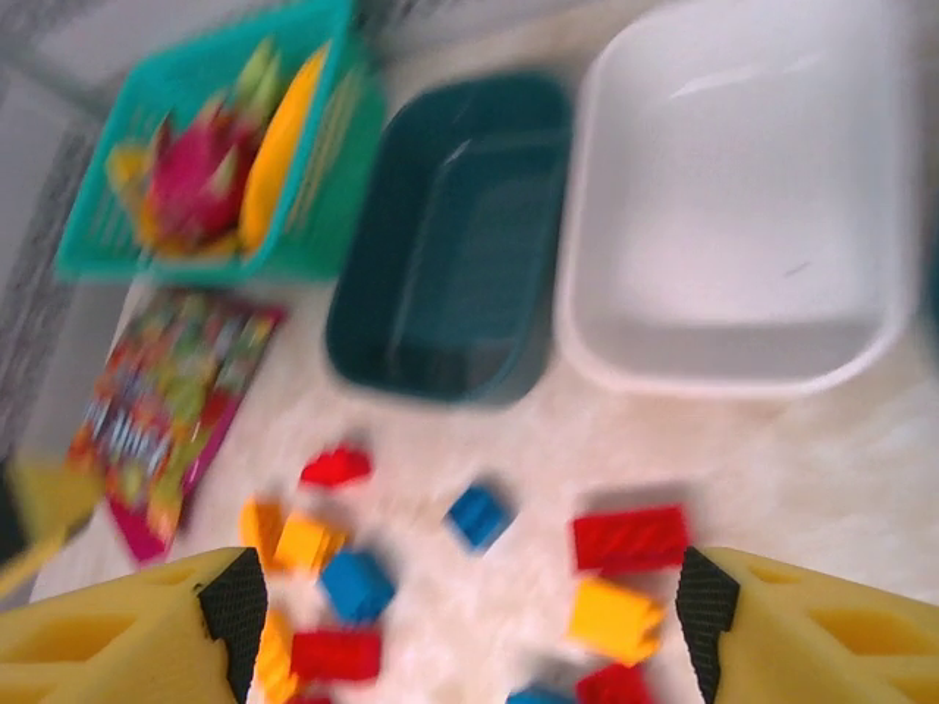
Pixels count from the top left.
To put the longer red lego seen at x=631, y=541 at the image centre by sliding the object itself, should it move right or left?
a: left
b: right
a: left
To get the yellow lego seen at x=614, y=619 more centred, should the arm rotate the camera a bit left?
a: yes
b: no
b: no
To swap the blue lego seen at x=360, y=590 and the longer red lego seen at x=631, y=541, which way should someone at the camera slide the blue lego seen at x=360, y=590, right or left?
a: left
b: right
b: right
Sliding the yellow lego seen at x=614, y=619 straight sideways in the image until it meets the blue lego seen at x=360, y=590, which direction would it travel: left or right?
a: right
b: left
b: left
